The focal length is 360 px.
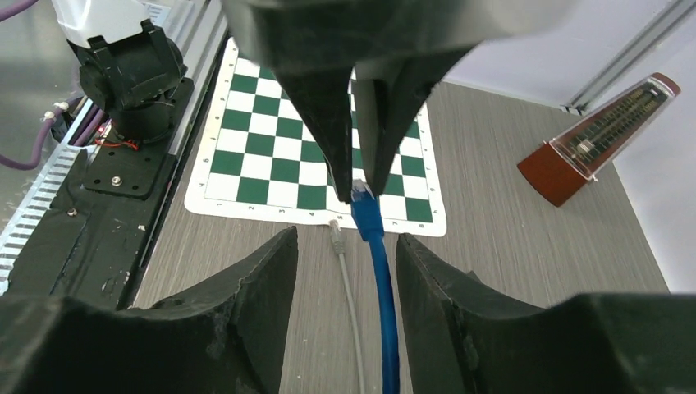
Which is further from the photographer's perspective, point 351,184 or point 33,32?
point 33,32

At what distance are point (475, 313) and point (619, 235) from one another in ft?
2.10

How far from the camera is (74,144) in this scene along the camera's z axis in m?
0.42

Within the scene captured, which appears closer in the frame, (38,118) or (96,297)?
(96,297)

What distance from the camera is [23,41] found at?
47.8 cm

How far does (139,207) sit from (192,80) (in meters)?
0.21

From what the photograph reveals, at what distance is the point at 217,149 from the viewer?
463 millimetres

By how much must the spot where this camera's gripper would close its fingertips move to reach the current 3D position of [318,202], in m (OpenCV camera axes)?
(-0.038, -0.012, 0.308)

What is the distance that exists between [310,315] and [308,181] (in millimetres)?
172

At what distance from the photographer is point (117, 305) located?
1.131ft

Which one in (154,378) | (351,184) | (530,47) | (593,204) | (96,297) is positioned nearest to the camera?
(154,378)

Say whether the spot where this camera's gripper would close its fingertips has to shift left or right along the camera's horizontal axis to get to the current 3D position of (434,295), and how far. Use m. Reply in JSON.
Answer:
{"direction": "right", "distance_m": 0.022}

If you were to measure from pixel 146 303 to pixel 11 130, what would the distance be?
271 millimetres

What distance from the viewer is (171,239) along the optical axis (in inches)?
15.40

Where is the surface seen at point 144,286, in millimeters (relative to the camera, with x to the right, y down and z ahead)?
(-210, 90, 360)

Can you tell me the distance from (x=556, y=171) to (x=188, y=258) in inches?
20.37

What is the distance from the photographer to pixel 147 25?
333mm

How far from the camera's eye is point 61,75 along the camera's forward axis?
1.529 ft

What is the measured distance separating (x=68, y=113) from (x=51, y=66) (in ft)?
0.30

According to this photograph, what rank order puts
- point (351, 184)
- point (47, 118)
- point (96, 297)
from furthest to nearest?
point (47, 118) > point (96, 297) > point (351, 184)

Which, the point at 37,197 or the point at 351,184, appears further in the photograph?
the point at 37,197

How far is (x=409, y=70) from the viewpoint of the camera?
11.1 centimetres

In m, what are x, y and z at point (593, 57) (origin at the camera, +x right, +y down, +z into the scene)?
(0.467, -0.269, 0.673)

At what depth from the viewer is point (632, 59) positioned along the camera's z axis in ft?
2.12

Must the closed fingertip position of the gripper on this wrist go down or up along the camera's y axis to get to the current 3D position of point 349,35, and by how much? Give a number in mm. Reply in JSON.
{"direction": "up", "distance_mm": 53}

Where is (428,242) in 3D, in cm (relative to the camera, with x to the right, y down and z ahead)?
(10.4, 5.8, 46.7)

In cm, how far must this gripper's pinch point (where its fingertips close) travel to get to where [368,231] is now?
2.0
